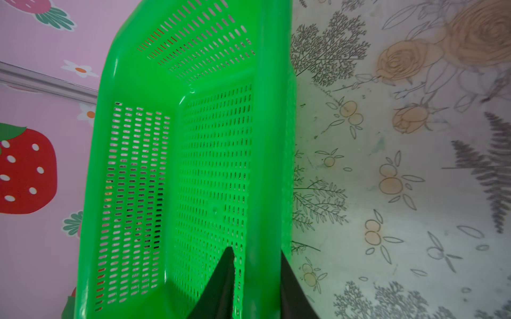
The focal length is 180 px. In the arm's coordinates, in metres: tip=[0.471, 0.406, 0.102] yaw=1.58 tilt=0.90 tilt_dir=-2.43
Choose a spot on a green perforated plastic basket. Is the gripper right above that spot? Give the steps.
Green perforated plastic basket: pixel (91, 193)
Where the gripper would land: (308, 230)
Gap right in the image: about -0.182 m
Gap up in the image: about 0.030 m
Image right, in the arm's axes = (cos(yaw), sin(yaw)) = (cos(1.58), sin(1.58)) = (-0.009, 1.000)
Image up, in the arm's axes = (-sin(yaw), cos(yaw)) = (-1.000, -0.009)
Move = gap right * image right + gap up * image up = -0.182 * (-0.009, 1.000) + 0.030 * (-1.000, -0.009) = (-0.028, -0.182) m
Goal = tip + move = (0.471, 0.406) + (-0.028, -0.182) = (0.443, 0.224) m
Distance to move = sqrt((-0.028)^2 + (-0.182)^2) = 0.184 m
Lined up (within 0.02 m)? 0.184 >= 0.02, so no
